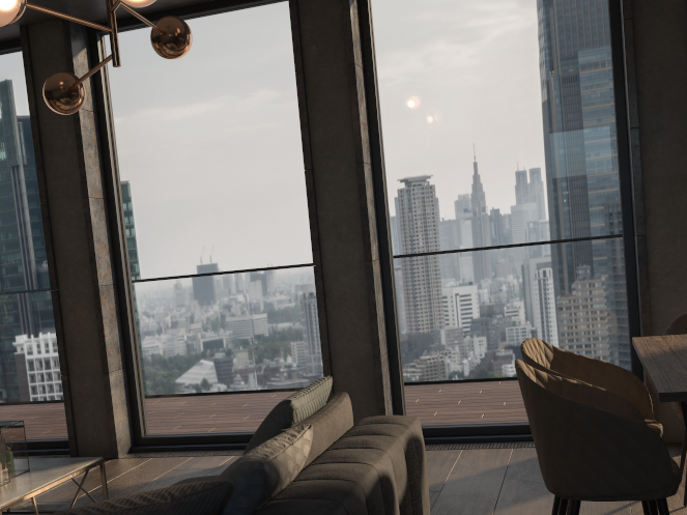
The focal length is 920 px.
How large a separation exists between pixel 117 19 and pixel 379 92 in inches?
75.5

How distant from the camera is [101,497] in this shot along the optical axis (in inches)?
201

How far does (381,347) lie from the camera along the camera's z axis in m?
5.75

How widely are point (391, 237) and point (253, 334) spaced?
3.78 feet

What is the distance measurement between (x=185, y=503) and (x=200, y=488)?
0.06 metres

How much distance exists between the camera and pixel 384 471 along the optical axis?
299cm

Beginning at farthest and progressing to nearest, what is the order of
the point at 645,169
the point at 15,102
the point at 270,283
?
the point at 15,102, the point at 270,283, the point at 645,169

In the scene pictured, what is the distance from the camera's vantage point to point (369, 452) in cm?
307

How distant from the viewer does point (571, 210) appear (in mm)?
5696

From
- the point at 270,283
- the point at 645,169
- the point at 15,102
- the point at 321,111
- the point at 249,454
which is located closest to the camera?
the point at 249,454

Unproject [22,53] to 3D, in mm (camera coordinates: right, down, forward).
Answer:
(-2306, -1462, 6590)

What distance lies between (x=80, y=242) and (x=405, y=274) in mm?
2234

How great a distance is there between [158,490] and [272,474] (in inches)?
12.3

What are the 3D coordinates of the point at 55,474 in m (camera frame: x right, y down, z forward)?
(-1.42, 1.06, 4.37)

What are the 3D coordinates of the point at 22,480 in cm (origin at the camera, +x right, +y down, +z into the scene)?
(-156, 108, 429)

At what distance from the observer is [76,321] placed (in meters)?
6.25

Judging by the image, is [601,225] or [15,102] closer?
[601,225]

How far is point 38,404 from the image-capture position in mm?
6654

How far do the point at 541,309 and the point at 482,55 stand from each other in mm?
1600

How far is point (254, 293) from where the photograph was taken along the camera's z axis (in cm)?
621

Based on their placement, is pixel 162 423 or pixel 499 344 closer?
pixel 499 344

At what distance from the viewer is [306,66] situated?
19.0 feet

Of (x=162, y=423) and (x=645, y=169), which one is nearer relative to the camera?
(x=645, y=169)
